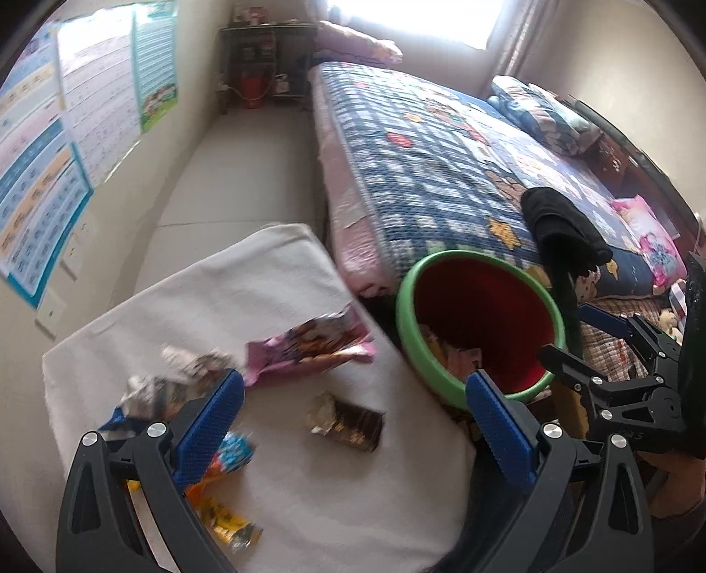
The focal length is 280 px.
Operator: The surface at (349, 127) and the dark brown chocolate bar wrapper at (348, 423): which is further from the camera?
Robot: The surface at (349, 127)
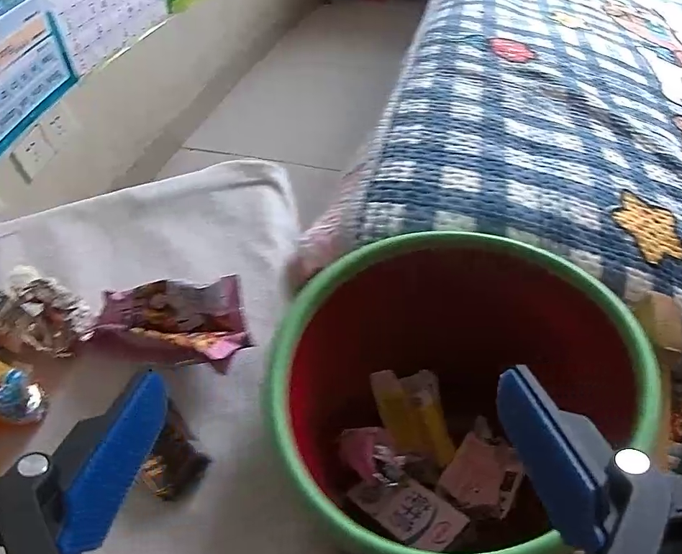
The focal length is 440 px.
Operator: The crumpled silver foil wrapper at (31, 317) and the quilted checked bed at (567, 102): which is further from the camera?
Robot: The quilted checked bed
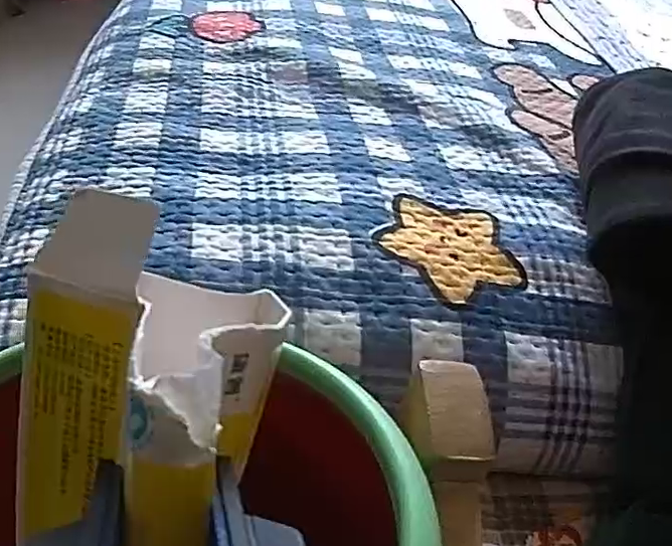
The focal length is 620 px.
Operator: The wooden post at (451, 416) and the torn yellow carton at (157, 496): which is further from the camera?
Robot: The wooden post
